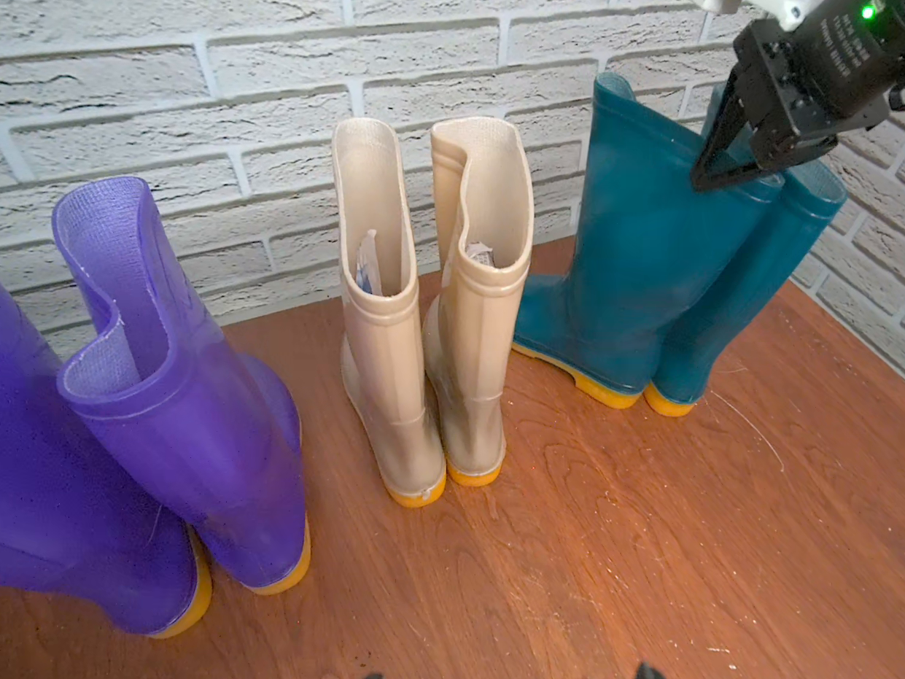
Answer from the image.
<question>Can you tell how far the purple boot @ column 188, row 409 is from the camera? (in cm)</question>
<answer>22.0 cm.</answer>
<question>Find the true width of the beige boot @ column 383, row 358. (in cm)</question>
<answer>4.2 cm.</answer>
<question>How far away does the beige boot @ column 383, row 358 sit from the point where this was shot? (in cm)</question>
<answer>28.2 cm.</answer>
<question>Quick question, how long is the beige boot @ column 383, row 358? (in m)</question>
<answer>0.293 m.</answer>
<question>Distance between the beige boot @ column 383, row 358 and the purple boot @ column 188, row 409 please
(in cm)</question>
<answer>9.8 cm.</answer>
